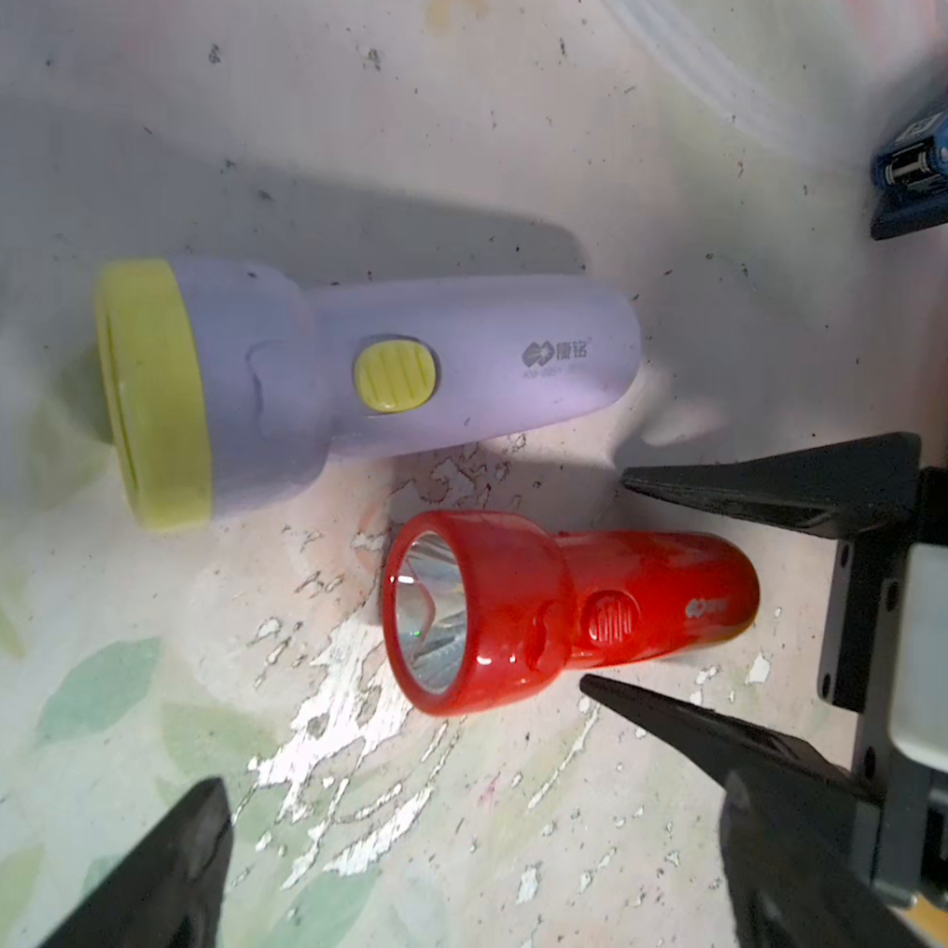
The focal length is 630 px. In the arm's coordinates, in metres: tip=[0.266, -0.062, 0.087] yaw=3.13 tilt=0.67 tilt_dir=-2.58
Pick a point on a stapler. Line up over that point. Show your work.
Stapler: at (946, 168)
Spot straight below the gripper: (305, 608)
Offset right in the picture ≈ 0.262 m
Offset up in the picture ≈ 0.127 m
Picture right, in the arm's axes = (cos(yaw), sin(yaw)) = (cos(3.13), sin(3.13)) = (-1.000, 0.012)
Picture up, in the arm's axes = (-sin(yaw), cos(yaw)) = (-0.012, -1.000)
Move = offset right × picture right + offset up × picture up = 0.262 × (-1.000, 0.012) + 0.127 × (-0.012, -1.000) = (-0.264, -0.124) m
Goal = tip + move = (0.266, -0.062) + (-0.264, -0.124) = (0.002, -0.186) m
Distance to move = √((-0.264)² + (-0.124)²) = 0.292 m
Lined up to begin with (within 0.02 m)? 0.292 ≥ 0.02, so no
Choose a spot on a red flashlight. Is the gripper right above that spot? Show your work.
Red flashlight: at (510, 604)
Spot straight below the gripper: (305, 608)
Offset right in the picture ≈ 0.033 m
Offset up in the picture ≈ 0.007 m
Picture right, in the arm's axes = (cos(yaw), sin(yaw)) = (cos(3.13), sin(3.13)) = (-1.000, 0.012)
Picture up, in the arm's axes = (-sin(yaw), cos(yaw)) = (-0.012, -1.000)
Move = offset right × picture right + offset up × picture up = 0.033 × (-1.000, 0.012) + 0.007 × (-0.012, -1.000) = (-0.033, -0.007) m
Goal = tip + move = (0.266, -0.062) + (-0.033, -0.007) = (0.233, -0.069) m
Distance to move = √((-0.033)² + (-0.007)²) = 0.034 m
Lined up (within 0.02 m)? 0.034 ≥ 0.02, so no
